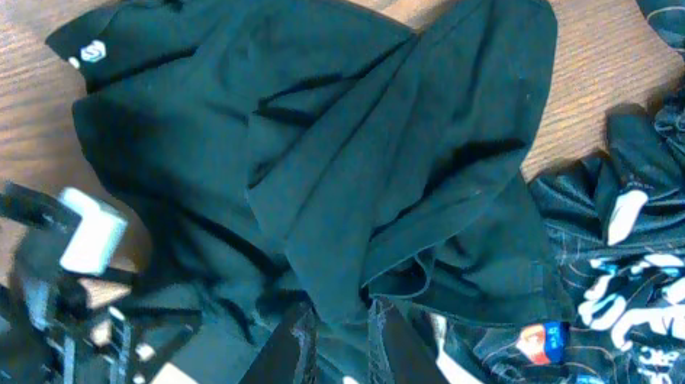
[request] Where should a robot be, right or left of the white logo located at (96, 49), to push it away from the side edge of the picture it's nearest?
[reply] left
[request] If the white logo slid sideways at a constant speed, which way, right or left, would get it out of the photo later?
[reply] right
